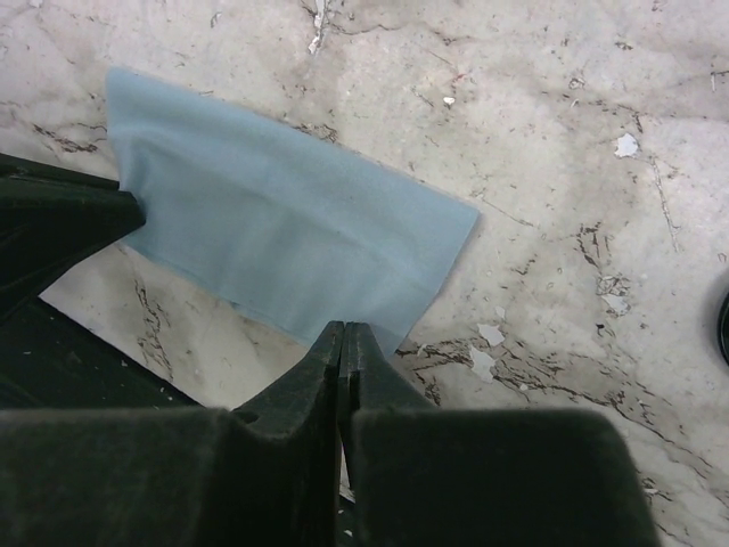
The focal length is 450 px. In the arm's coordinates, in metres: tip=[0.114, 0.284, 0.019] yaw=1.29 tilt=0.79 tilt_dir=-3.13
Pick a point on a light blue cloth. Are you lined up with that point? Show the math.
Light blue cloth: pixel (302, 233)
Spot straight below the gripper: (352, 325)
Gap right in the image ≈ -0.017 m
Gap up in the image ≈ 0.031 m
Image right, in the arm's axes = (cos(yaw), sin(yaw)) = (cos(1.29), sin(1.29)) = (0.277, 0.961)
Image up, in the arm's axes = (-sin(yaw), cos(yaw)) = (-0.961, 0.277)
Move = gap right × image right + gap up × image up = -0.017 × (0.277, 0.961) + 0.031 × (-0.961, 0.277) = (-0.034, -0.008) m
New position = tip + move = (0.114, 0.284) + (-0.034, -0.008) = (0.080, 0.276) m
Distance to move = √((-0.034)² + (-0.008)²) = 0.035 m
Lined up (within 0.02 m)? 0.035 ≥ 0.02, so no
